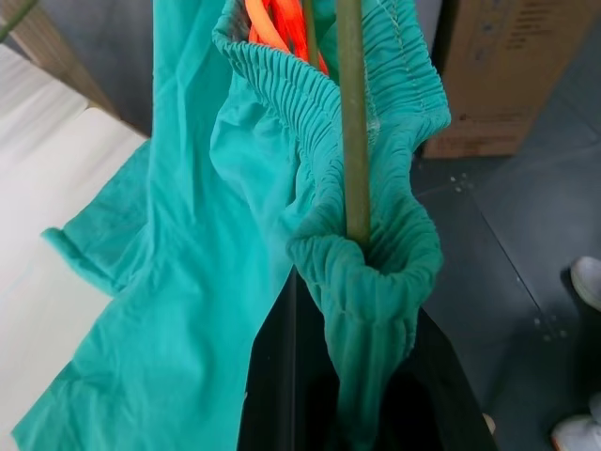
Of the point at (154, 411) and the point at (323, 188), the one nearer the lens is the point at (323, 188).
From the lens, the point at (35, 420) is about 9.2 inches away.
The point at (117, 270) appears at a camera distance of 10.7 inches.
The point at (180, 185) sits 9.6 inches from the camera.
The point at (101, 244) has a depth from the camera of 11.3 inches.
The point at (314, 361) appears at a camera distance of 2.3 inches.
